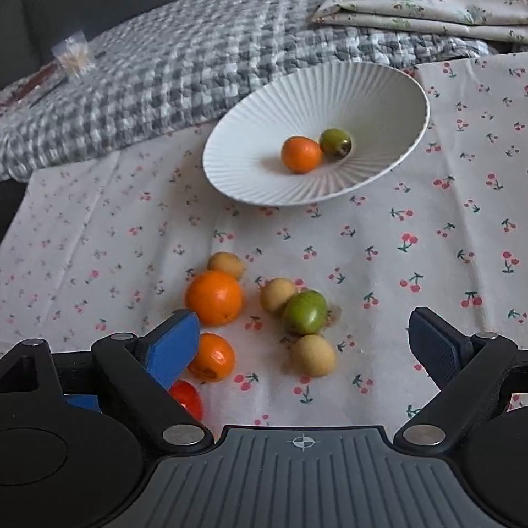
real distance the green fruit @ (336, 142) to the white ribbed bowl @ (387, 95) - 8 centimeters
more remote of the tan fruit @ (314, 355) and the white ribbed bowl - the white ribbed bowl
